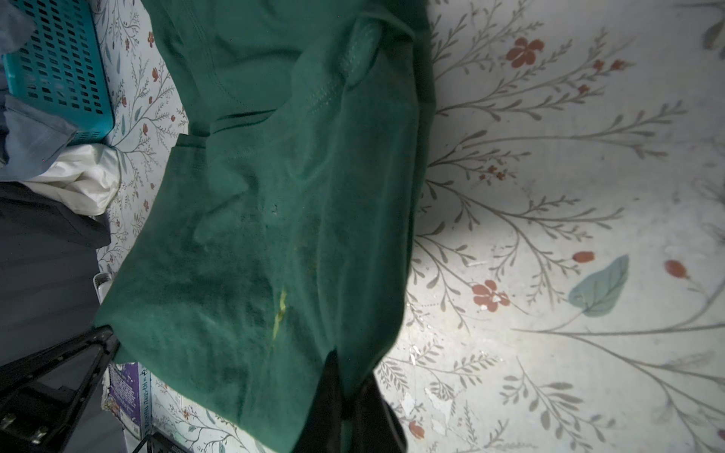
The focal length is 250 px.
Operator: For this image, determine the depth of point <225, 364>.
Robot: Approx. 16.7 cm.
Operator: Taking depth into account, what's the distance between point <225, 364> and point <179, 34>?
Robot: Approx. 28.8 cm.
Operator: What distance separates point <169, 409> from point <510, 241>?
Robot: Approx. 56.6 cm.
Operator: In this picture, how far from the camera is point <582, 394>?
Robot: Approx. 13.5 cm.
Operator: Give me the range from the camera to point <522, 196>.
Robot: Approx. 13.9 cm.
Operator: Estimate how far from the lens point <169, 409> is.
Robot: Approx. 42.8 cm.
Operator: How far does point <522, 196> sit from point <111, 419>?
Robot: Approx. 90.7 cm.
